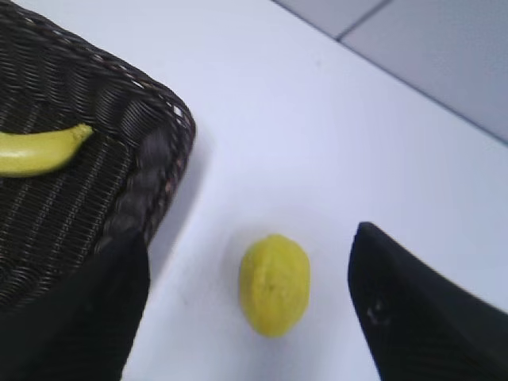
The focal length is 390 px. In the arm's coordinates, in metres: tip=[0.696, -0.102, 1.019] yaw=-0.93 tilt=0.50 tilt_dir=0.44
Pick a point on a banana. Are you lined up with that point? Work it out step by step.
Banana: pixel (28, 155)
Going straight down, the gripper lands at: (218, 220)
Error right in the picture ~ -0.148 m
Error up in the picture ~ 0.054 m
Picture right, in the arm's axes = (cos(yaw), sin(yaw)) = (cos(-0.93), sin(-0.93)) = (0.598, -0.802)
Picture up, in the arm's axes = (-sin(yaw), cos(yaw)) = (0.802, 0.598)
Move = error right * picture right + error up * picture up = -0.148 * (0.598, -0.802) + 0.054 * (0.802, 0.598) = (-0.045, 0.151) m
Goal = tip + move = (0.696, -0.102) + (-0.045, 0.151) = (0.651, 0.049) m
Length of the move = sqrt((-0.045)**2 + 0.151**2) = 0.158 m
Lined up (within 0.02 m)? 0.158 >= 0.02, so no
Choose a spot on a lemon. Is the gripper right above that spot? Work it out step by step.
Lemon: pixel (275, 267)
Going straight down, the gripper lands at: (218, 220)
Error right in the picture ~ 0.043 m
Error up in the picture ~ -0.034 m
Picture right, in the arm's axes = (cos(yaw), sin(yaw)) = (cos(-0.93), sin(-0.93)) = (0.598, -0.802)
Picture up, in the arm's axes = (-sin(yaw), cos(yaw)) = (0.802, 0.598)
Move = error right * picture right + error up * picture up = 0.043 * (0.598, -0.802) + (-0.034) * (0.802, 0.598) = (-0.002, -0.055) m
Goal = tip + move = (0.696, -0.102) + (-0.002, -0.055) = (0.694, -0.157) m
Length of the move = sqrt((-0.002)**2 + (-0.055)**2) = 0.055 m
Lined up (within 0.02 m)? 0.055 >= 0.02, so no
